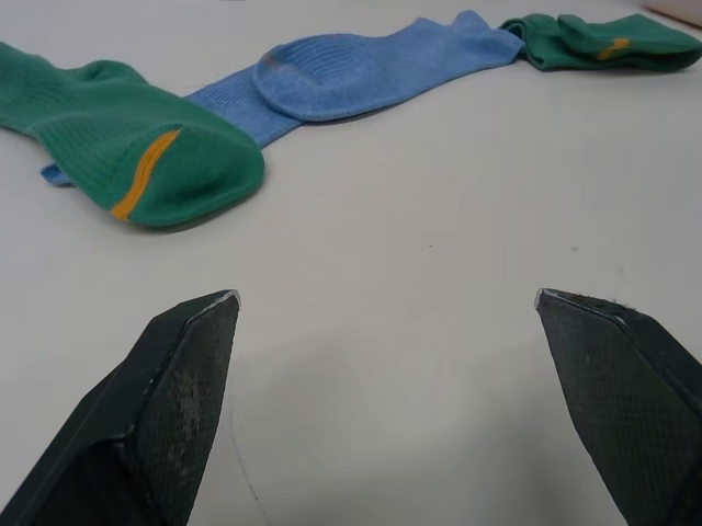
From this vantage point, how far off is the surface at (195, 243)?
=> 15.8 cm
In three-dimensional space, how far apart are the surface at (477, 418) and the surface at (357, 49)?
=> 24.7 cm
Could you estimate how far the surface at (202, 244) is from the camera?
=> 15.8 cm
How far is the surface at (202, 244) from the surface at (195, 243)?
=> 0.3 cm
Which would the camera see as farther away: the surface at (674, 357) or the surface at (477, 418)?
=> The surface at (477, 418)
